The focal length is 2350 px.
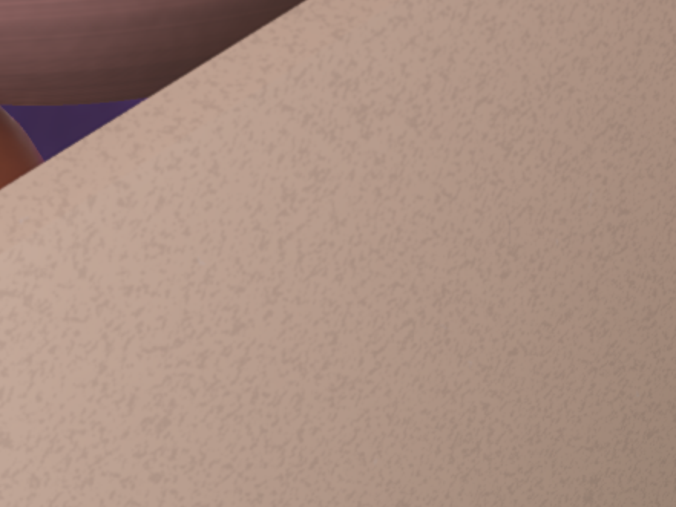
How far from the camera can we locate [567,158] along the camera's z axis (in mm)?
372

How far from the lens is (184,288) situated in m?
0.31

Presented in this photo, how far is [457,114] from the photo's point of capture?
34.1 centimetres

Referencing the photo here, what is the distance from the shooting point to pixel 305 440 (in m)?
0.35

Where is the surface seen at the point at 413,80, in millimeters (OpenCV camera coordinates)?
(10, -24, 328)

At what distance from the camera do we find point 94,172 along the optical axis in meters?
0.29

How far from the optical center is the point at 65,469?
31.1 cm

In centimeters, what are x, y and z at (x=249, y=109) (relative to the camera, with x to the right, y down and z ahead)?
(-1.1, -1.9, 30.3)

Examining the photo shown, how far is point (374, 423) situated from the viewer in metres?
0.37

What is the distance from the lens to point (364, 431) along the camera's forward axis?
1.197 feet

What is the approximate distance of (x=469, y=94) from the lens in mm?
341
